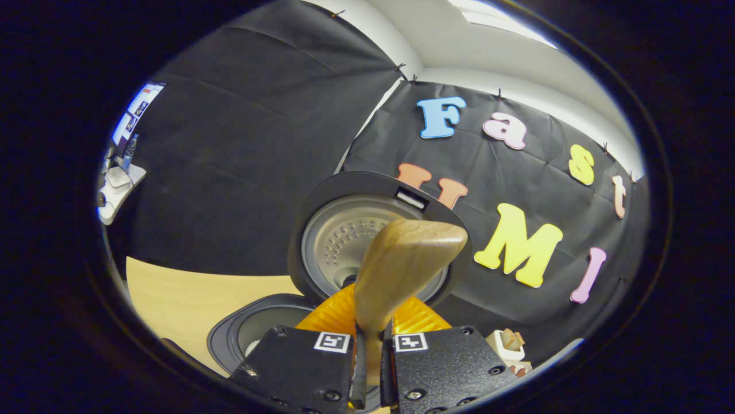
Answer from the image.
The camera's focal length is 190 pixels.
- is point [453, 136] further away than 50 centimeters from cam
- Yes.
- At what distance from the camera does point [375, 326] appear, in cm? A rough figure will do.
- About 8 centimeters.
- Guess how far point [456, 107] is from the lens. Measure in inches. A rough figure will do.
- About 32 inches.
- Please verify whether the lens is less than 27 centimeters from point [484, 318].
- No.
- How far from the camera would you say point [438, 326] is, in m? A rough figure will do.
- About 0.08 meters.
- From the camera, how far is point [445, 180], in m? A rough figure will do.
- About 0.73 meters.
